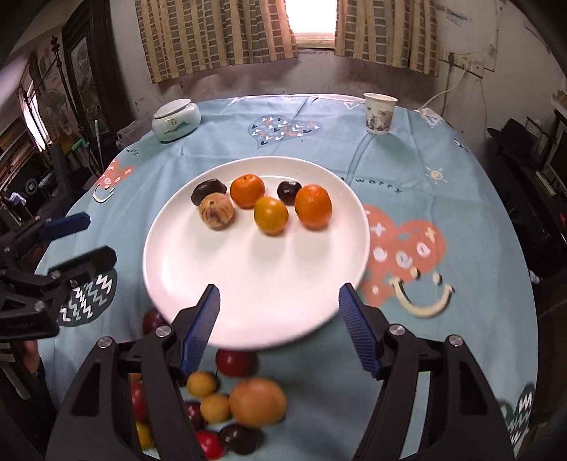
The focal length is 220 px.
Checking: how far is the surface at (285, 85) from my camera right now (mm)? ~948 mm
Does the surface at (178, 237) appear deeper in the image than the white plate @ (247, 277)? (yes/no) yes
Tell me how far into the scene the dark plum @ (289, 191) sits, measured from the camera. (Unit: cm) ~26.7 cm
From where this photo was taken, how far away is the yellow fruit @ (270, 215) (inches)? ~9.2 in
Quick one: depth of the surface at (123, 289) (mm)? ~226 mm
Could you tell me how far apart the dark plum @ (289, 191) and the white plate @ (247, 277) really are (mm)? ~116 mm
